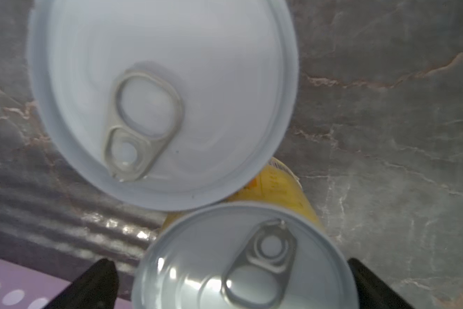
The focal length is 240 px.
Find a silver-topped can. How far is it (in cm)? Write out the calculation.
Location: (243, 286)
Endpoints: (135, 279), (353, 279)
Size in the image = 353 - 135 = 218 px
Actual size ~ 7.1 cm
Distance = focal length * actual size / size in the image = 240 * 7.1 / 218 = 7.8 cm
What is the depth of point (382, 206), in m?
0.13
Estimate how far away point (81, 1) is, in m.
0.06
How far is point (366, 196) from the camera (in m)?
0.13
